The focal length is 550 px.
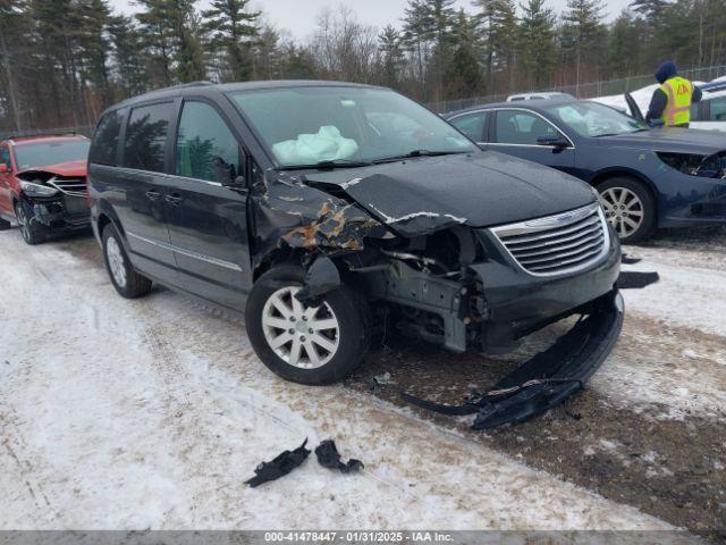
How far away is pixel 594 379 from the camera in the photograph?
321cm

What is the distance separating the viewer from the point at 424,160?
358 cm

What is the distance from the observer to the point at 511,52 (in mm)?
48656

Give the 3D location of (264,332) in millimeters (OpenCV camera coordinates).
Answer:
(-604, 367, 3385)

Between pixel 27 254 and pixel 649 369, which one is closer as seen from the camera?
pixel 649 369

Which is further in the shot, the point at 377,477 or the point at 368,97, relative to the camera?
the point at 368,97

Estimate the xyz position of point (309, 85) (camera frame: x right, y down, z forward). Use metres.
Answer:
(-0.40, -1.39, 4.11)

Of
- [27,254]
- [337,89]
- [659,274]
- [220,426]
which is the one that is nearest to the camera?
[220,426]

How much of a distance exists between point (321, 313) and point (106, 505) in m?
1.41

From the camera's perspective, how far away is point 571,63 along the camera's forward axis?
5006 cm

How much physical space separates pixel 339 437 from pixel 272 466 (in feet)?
1.32

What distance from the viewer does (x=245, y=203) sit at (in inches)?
134

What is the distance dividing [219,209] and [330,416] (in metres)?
1.55

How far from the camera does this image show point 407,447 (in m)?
2.72

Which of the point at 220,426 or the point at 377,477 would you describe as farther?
the point at 220,426

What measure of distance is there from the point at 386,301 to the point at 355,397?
60cm

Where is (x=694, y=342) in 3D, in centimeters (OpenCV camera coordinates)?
(219, 46, 362)

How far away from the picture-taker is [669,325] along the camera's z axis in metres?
3.91

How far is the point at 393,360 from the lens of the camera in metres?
3.66

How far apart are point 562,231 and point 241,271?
2.00 metres

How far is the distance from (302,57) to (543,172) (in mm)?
44559

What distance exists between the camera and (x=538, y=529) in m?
2.15

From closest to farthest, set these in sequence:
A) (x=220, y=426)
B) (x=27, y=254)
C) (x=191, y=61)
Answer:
(x=220, y=426) → (x=27, y=254) → (x=191, y=61)
